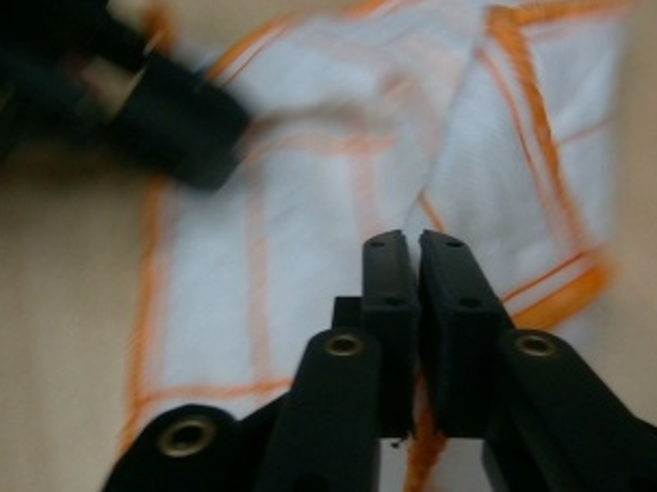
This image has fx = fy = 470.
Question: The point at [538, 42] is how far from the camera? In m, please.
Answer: 0.195 meters

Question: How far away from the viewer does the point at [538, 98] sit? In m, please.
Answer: 0.179 meters

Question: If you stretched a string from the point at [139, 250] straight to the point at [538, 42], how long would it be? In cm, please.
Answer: 18.3 centimeters

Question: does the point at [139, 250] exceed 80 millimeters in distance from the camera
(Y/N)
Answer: Y

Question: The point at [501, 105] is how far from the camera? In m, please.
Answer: 0.174 meters

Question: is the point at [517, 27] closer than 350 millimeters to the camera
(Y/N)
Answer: Y

